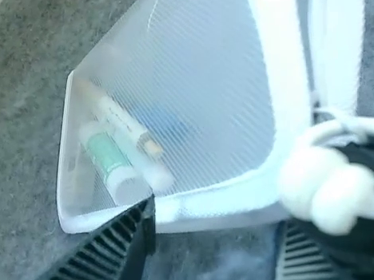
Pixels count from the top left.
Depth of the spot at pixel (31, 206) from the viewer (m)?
It's 0.269 m away.
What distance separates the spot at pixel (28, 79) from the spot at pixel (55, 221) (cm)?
Somewhere around 13.9 cm.
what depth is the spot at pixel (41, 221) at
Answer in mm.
The spot at pixel (41, 221) sits about 262 mm away.
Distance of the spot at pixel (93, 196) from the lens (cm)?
Its depth is about 25.1 cm.
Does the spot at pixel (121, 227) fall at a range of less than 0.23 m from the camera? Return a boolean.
true
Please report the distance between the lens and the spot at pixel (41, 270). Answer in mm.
Close to 247 mm.
